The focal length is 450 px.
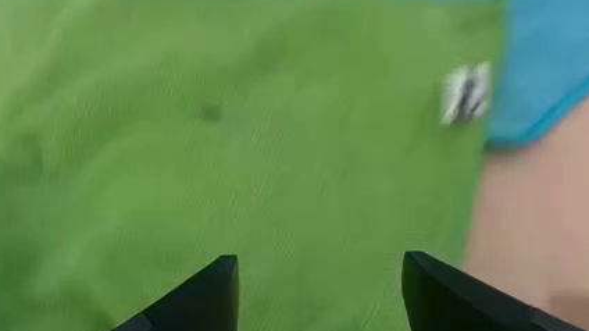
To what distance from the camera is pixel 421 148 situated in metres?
0.169

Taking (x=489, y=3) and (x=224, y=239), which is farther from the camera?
(x=489, y=3)

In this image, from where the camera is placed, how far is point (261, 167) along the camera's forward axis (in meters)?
0.173

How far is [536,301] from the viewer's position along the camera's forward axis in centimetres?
14.7

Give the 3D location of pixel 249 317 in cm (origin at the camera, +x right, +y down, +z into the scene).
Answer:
(-1.5, 5.1, 14.7)

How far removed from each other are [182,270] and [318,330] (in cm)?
5.2

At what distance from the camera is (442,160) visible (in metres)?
0.165

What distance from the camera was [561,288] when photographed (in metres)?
0.149

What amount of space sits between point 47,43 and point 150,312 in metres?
0.181

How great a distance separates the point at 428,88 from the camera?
17.9 cm

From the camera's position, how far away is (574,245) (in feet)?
0.507

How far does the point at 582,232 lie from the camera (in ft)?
0.513

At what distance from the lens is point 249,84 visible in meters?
0.191

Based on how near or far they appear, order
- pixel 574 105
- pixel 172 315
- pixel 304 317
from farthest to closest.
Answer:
pixel 574 105 > pixel 304 317 > pixel 172 315

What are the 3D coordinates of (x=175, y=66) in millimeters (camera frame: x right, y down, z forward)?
(-50, -41, 189)

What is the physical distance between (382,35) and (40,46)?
154 millimetres

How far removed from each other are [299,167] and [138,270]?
7.0 centimetres

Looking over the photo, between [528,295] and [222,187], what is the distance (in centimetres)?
11.2

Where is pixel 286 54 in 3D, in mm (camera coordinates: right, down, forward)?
(-4, -47, 195)

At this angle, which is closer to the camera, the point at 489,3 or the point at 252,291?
the point at 252,291

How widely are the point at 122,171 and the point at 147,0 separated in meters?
0.089

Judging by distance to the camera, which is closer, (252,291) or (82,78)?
(252,291)

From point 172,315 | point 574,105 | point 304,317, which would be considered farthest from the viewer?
point 574,105
